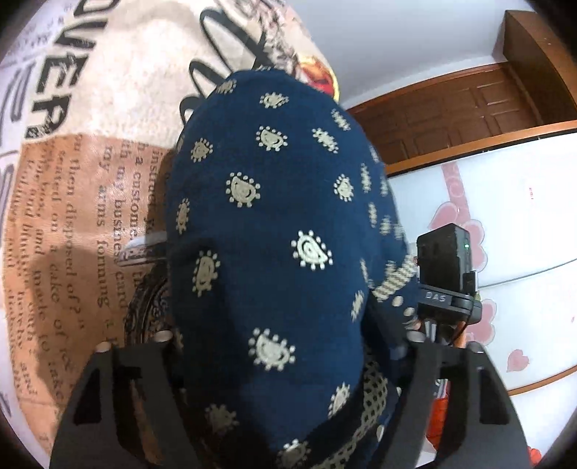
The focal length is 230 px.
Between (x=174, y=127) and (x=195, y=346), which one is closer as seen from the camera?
(x=195, y=346)

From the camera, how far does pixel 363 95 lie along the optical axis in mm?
1822

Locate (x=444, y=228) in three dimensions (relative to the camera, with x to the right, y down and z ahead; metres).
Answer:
(0.186, -0.007, 0.222)

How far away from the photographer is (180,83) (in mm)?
118

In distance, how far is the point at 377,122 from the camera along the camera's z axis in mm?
1743

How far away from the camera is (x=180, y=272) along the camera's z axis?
2.93 inches

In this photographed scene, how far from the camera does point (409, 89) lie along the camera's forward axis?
1.513 metres

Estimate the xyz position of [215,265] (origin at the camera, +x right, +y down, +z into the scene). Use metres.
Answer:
(-0.023, 0.010, 0.068)

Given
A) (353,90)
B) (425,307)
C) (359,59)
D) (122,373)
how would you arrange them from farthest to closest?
(353,90) → (359,59) → (425,307) → (122,373)

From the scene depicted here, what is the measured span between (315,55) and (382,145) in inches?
65.24

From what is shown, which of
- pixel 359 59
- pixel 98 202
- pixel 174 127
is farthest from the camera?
pixel 359 59

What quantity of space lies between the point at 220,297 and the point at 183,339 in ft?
0.079

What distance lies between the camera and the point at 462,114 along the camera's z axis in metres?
1.241

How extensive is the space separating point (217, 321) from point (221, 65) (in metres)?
0.181

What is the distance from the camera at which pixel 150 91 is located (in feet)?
0.338

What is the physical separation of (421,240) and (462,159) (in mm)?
1065

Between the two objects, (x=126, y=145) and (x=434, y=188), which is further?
(x=434, y=188)

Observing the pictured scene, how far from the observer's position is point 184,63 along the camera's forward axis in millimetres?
114

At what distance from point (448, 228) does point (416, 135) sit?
1.778 meters

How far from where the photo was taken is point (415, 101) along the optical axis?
1494mm

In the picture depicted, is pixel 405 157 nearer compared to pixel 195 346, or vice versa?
pixel 195 346

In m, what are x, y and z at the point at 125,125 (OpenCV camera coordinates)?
(-0.093, -0.062, 0.092)

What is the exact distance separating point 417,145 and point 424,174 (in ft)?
2.312
